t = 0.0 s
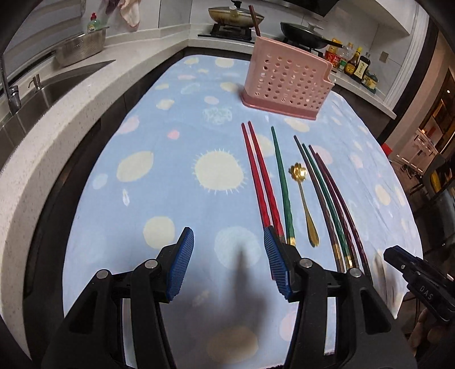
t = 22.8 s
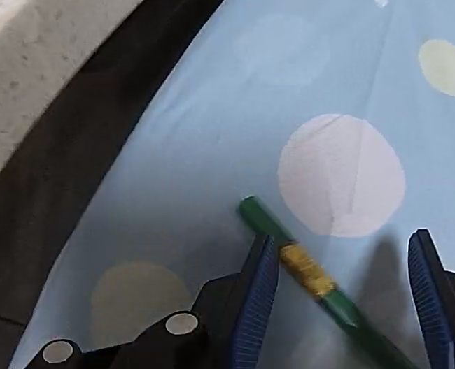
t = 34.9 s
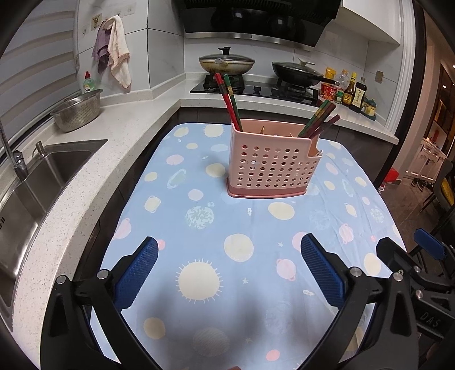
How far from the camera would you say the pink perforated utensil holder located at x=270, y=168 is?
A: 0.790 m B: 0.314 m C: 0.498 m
B
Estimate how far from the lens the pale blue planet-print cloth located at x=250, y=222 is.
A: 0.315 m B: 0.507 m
A
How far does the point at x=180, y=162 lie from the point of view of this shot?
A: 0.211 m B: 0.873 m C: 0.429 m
C
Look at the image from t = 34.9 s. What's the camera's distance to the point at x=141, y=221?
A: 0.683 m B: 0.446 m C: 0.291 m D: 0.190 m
C
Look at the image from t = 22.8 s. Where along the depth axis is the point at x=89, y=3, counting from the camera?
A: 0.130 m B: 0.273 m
A
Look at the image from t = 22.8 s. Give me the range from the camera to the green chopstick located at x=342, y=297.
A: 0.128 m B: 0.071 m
A
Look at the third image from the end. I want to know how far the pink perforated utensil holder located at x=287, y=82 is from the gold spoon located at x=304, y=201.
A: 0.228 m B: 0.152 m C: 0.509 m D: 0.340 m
A
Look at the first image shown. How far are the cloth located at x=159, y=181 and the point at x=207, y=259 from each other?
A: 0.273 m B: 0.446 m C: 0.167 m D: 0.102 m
D
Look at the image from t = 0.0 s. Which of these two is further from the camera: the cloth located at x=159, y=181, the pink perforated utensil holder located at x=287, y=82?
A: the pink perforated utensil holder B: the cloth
A
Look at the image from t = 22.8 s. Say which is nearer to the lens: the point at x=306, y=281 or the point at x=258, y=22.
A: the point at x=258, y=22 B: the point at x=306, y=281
B
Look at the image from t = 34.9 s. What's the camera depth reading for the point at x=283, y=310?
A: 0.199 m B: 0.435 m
A
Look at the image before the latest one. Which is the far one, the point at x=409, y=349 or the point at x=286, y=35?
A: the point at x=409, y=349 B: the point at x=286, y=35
B
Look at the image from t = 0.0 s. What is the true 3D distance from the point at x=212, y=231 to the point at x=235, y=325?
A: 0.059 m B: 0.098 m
B
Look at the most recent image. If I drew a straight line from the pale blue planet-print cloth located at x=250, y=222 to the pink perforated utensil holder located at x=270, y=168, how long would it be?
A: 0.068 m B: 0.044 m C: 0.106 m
C
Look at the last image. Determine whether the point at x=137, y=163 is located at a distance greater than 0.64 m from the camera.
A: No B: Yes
A
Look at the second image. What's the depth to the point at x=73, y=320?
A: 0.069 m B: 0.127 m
B
